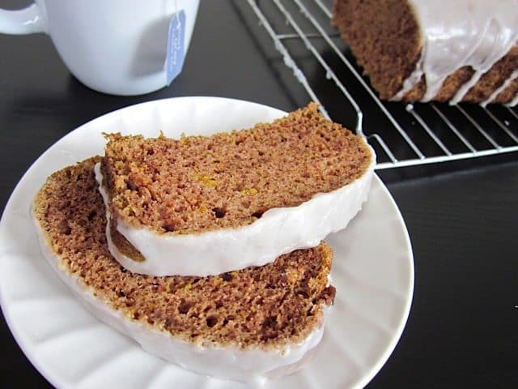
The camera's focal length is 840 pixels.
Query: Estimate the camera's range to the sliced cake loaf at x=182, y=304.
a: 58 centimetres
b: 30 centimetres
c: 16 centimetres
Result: b
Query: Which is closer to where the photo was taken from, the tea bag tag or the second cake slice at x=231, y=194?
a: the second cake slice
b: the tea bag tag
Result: a
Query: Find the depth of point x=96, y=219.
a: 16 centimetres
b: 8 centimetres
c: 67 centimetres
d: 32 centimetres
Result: d
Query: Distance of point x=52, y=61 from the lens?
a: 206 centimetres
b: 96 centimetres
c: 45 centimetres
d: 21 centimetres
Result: c
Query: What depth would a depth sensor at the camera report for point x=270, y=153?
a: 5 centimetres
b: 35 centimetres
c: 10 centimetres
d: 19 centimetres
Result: b
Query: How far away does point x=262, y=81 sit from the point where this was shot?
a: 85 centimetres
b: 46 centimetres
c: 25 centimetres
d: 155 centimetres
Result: b
